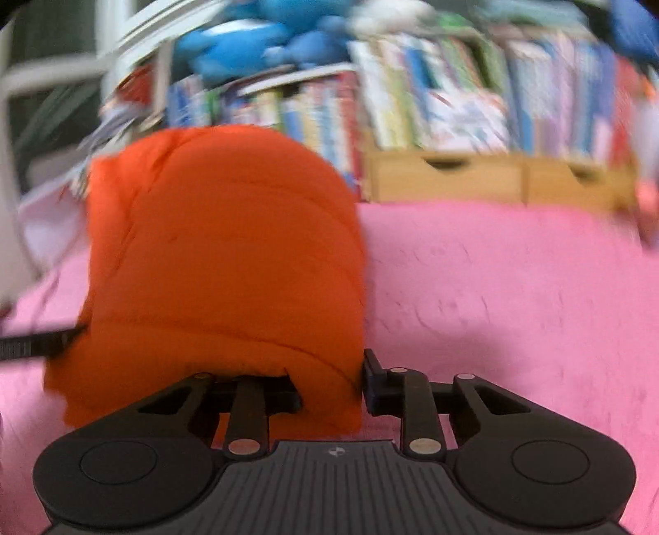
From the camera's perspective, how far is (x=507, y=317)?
0.745ft

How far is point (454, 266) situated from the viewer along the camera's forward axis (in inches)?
12.22

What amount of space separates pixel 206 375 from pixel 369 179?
429mm

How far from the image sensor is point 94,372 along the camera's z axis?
9.2 cm

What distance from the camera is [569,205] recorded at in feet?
1.232

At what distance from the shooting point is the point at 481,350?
201mm

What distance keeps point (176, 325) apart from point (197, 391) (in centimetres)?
3.0

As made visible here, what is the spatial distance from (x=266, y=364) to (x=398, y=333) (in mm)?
151

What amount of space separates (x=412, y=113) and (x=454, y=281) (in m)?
0.329

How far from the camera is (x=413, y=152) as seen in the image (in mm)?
431

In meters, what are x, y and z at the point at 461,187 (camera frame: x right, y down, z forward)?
(0.189, -0.150, 0.426)

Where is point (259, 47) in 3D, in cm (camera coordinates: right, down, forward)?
(-13.3, -41.1, 40.1)

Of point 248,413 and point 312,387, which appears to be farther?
point 312,387

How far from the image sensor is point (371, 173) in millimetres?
456

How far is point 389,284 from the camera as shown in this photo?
0.293 m

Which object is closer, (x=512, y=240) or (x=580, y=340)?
(x=580, y=340)

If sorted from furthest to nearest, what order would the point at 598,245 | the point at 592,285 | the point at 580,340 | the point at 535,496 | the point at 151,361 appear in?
the point at 598,245 > the point at 592,285 > the point at 580,340 > the point at 151,361 > the point at 535,496

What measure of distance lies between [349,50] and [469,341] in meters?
0.498

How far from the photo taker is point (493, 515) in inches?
1.40

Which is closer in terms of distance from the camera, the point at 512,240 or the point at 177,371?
the point at 177,371

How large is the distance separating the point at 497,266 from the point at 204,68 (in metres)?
0.573

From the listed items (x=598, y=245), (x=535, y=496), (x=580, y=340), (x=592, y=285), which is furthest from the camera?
(x=598, y=245)

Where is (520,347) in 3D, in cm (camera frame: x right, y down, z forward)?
(13.5, 4.5, 19.5)
